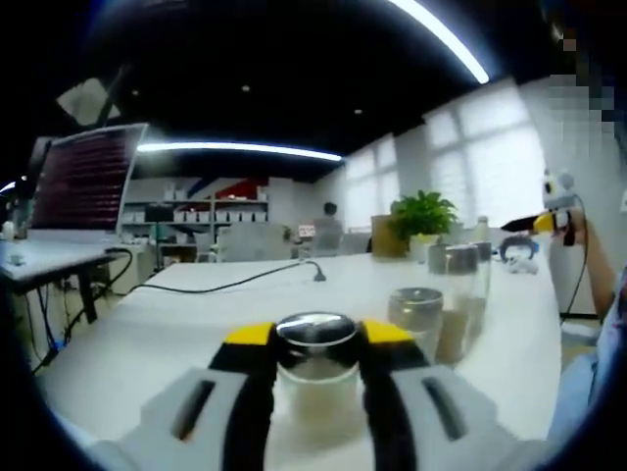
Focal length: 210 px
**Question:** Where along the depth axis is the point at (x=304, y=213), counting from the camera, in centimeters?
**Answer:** 562

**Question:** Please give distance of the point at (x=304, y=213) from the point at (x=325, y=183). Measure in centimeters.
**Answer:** 103

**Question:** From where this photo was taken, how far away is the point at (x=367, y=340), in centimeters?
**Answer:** 8

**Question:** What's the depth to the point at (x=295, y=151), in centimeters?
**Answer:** 380

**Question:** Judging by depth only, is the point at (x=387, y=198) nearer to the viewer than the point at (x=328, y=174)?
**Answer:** yep

